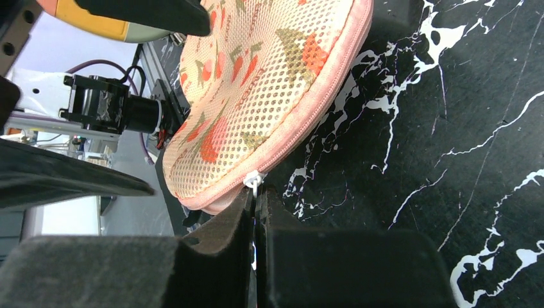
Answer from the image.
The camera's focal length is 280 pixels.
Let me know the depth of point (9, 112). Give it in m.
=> 0.127 m
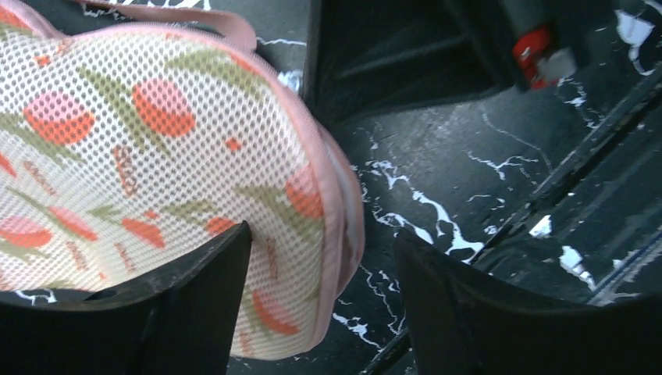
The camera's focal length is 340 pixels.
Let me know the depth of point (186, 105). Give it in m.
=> 0.133 m
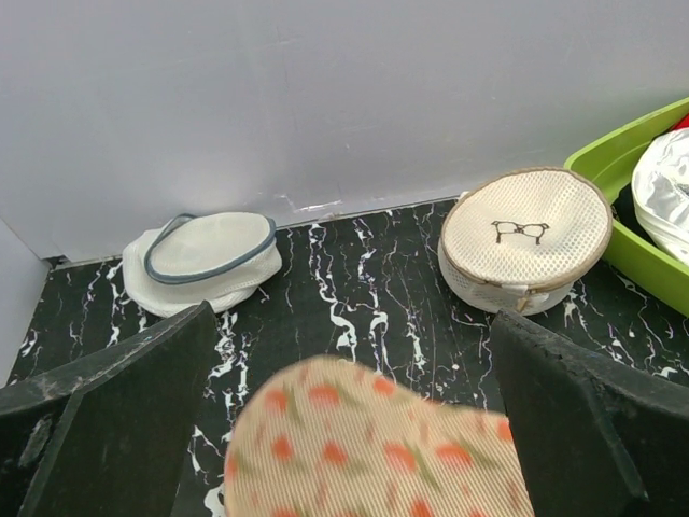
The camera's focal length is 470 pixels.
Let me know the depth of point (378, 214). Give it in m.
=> 0.648 m
